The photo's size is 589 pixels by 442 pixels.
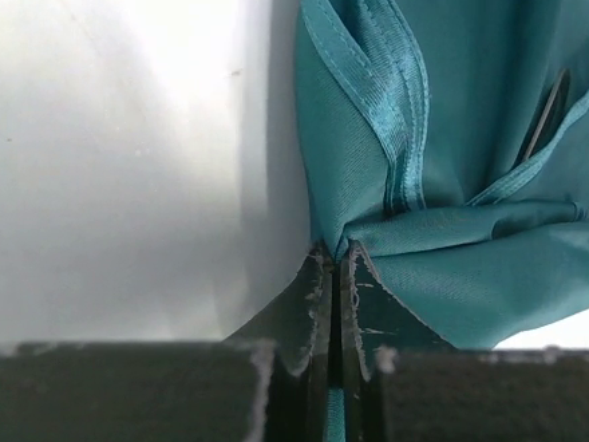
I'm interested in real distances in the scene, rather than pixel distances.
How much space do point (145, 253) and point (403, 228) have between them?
0.272 feet

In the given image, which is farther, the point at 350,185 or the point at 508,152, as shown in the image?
the point at 508,152

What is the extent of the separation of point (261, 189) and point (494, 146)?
0.111 m

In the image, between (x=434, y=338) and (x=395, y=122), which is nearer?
(x=434, y=338)

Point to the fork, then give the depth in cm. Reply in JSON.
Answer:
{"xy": [542, 121], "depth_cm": 21.7}

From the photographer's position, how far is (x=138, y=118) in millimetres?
118

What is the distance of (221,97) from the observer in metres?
0.129

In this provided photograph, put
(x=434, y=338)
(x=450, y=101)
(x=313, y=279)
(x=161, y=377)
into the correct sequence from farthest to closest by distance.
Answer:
(x=450, y=101), (x=313, y=279), (x=434, y=338), (x=161, y=377)

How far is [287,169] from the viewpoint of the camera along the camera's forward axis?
0.488ft

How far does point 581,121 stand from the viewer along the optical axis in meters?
0.233

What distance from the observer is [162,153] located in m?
0.124

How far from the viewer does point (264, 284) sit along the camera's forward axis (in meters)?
0.154

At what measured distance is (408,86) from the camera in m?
0.153

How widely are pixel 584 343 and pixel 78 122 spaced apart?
1.194 ft

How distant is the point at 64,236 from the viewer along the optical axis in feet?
0.375

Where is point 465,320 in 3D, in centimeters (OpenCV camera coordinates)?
(6.2, 3.6, 18.6)

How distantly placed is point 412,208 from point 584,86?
0.424 feet

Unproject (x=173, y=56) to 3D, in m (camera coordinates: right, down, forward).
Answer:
(-0.027, -0.037, 0.119)
